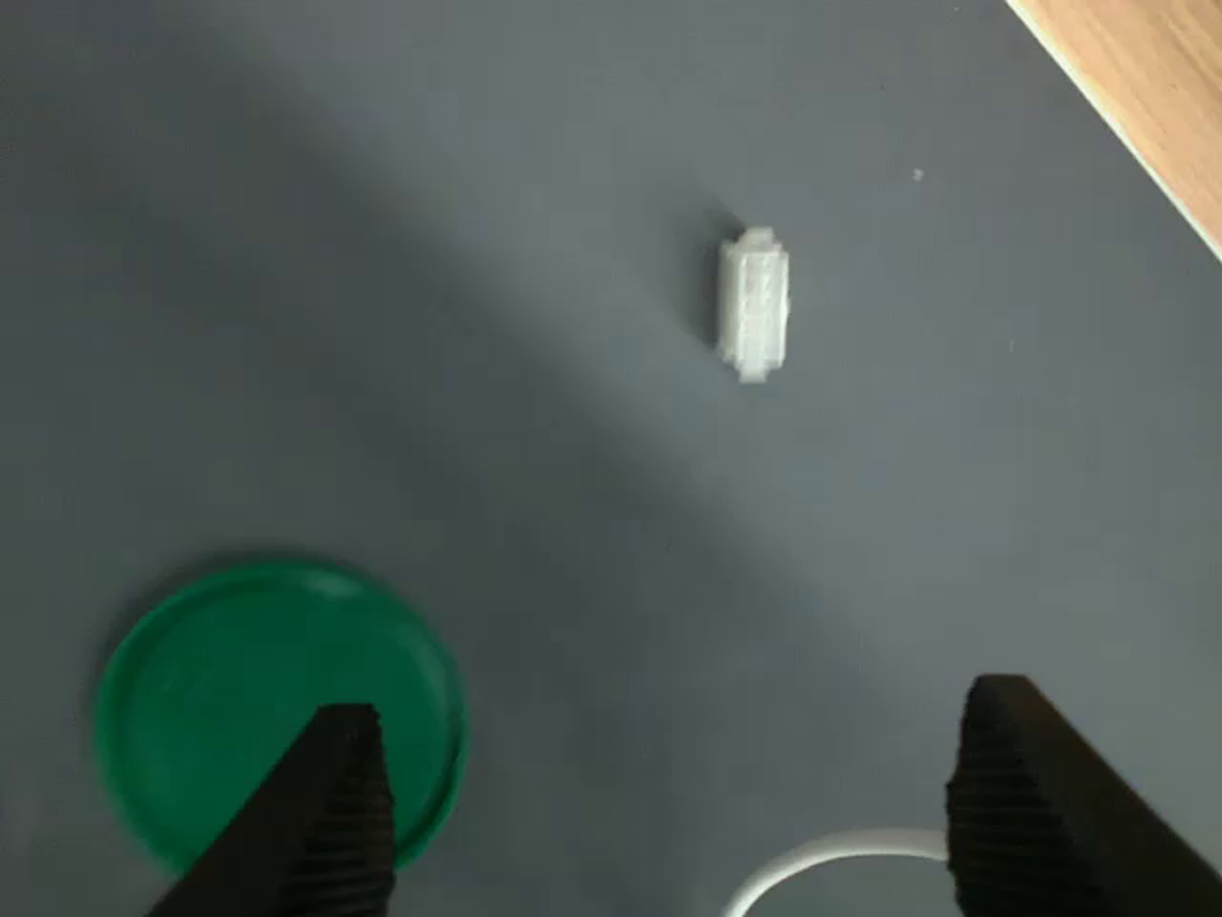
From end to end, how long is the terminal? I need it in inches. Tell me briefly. In real life, the terminal is about 1.3 inches long.
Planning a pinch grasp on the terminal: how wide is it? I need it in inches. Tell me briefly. The breadth of the terminal is about 0.6 inches.
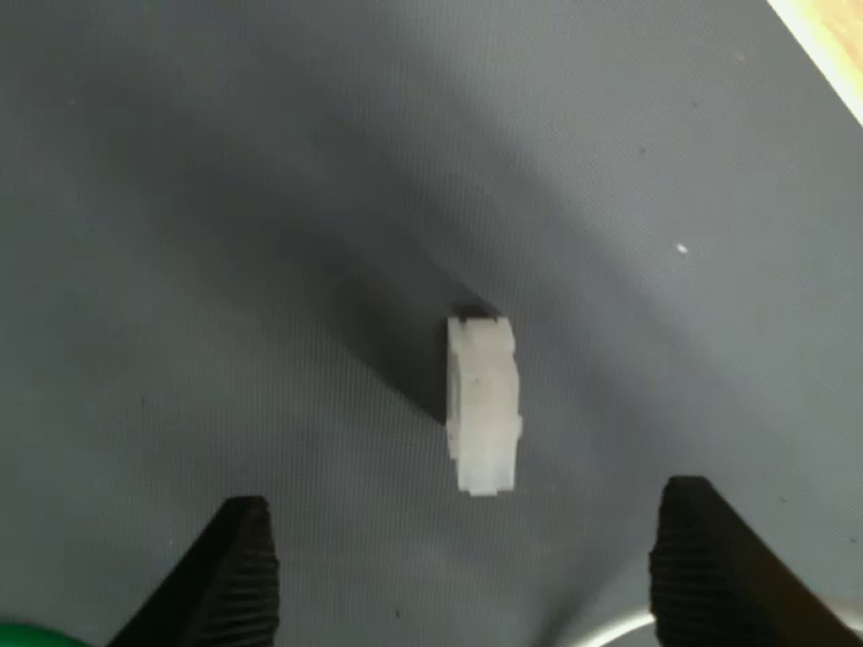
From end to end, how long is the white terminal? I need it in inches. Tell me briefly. In real life, the white terminal is about 1.3 inches long.
